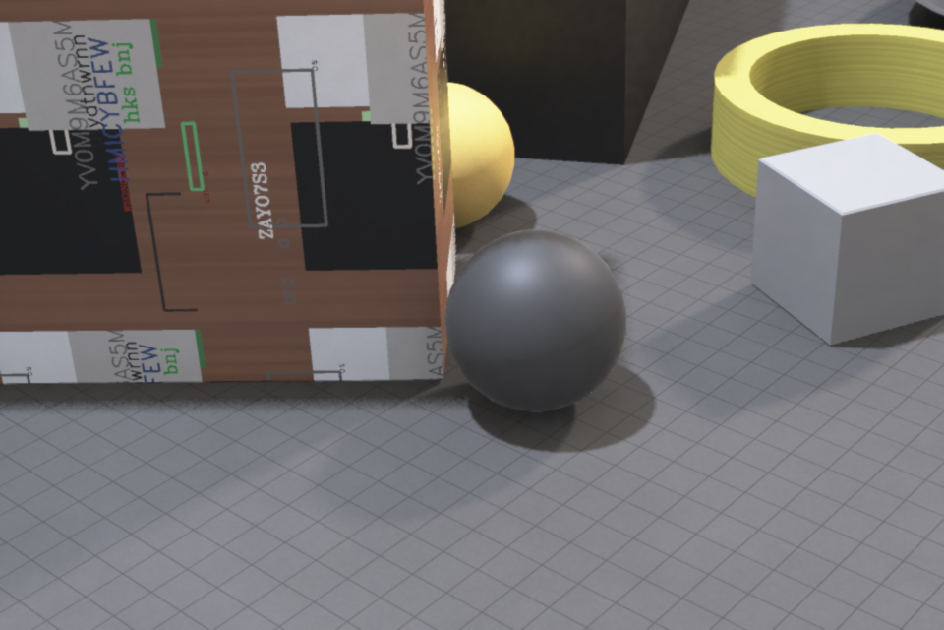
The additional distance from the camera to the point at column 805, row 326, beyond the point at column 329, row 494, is 5.3 cm.
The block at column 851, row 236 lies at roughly 34.6 cm from the camera.
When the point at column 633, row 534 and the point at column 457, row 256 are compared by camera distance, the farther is the point at column 457, row 256.
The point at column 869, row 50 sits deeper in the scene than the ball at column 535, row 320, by 16.3 cm.
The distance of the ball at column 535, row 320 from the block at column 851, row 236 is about 8.2 cm.
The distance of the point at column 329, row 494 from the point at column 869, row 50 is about 25.4 cm.
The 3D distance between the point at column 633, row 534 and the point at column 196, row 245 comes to 11.6 cm.
